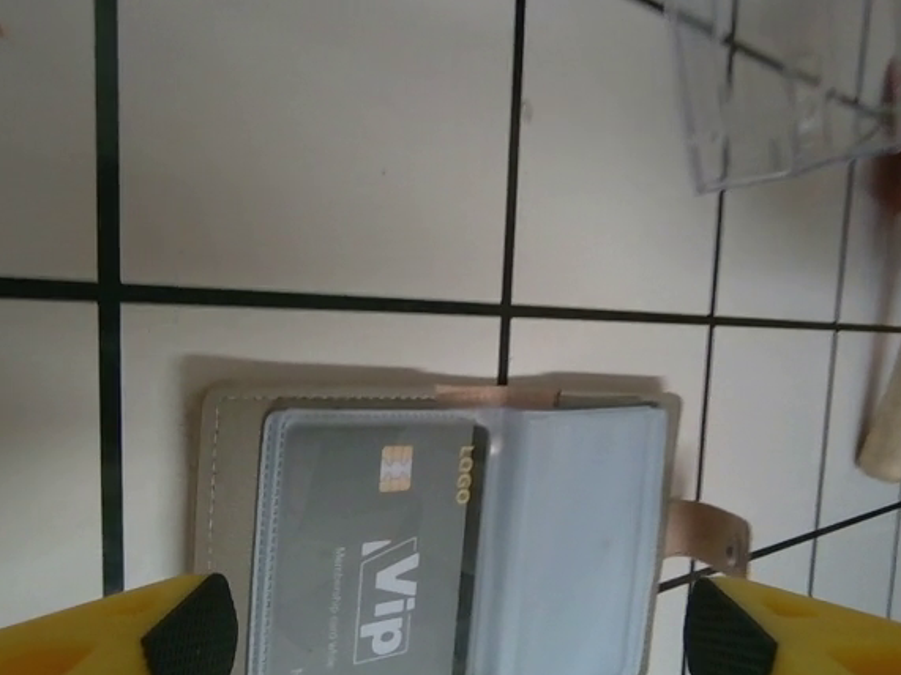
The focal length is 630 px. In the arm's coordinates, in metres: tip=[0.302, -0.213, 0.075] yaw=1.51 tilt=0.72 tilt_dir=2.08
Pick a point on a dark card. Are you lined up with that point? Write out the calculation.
Dark card: at (368, 595)
Spot straight below the gripper: (308, 511)
Error right in the picture: about 0.014 m
Error up in the picture: about -0.023 m
Picture right, in the arm's axes = (cos(yaw), sin(yaw)) = (cos(1.51), sin(1.51)) = (0.061, 0.998)
Picture up, in the arm's axes = (-sin(yaw), cos(yaw)) = (-0.998, 0.061)
Move = error right * picture right + error up * picture up = 0.014 * (0.061, 0.998) + (-0.023) * (-0.998, 0.061) = (0.024, 0.013) m
Target = tip + move = (0.302, -0.213) + (0.024, 0.013) = (0.326, -0.200) m
Distance to move = sqrt(0.024^2 + 0.013^2) = 0.027 m
Lined up (within 0.02 m)? 0.027 >= 0.02, so no
